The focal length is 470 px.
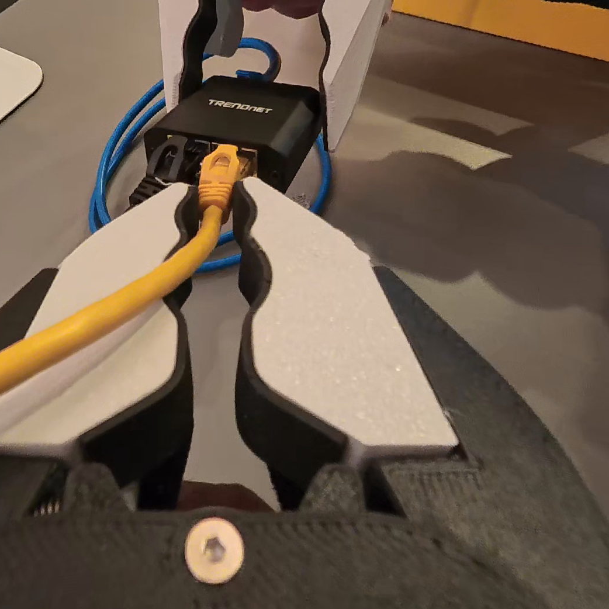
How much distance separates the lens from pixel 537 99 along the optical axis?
1.142ft

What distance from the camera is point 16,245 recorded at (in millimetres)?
270

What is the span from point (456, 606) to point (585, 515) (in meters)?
0.023

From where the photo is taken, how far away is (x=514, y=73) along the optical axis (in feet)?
1.176

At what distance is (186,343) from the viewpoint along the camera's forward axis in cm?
7.8

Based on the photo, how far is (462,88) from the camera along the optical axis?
0.349 metres

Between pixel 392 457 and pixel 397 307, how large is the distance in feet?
0.095

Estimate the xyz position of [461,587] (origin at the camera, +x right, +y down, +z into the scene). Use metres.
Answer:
(0.014, 0.027, 0.055)

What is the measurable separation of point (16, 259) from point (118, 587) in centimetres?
27.6

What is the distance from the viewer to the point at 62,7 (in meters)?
0.375

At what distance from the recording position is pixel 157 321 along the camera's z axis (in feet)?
0.263

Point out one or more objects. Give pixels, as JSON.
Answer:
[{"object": "blue cord coils", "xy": [100, 185]}, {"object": "yellow cord", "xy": [212, 197]}]

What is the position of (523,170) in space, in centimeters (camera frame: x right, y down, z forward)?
(13.6, -8.9, 32.0)

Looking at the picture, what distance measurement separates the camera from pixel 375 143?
0.323 metres
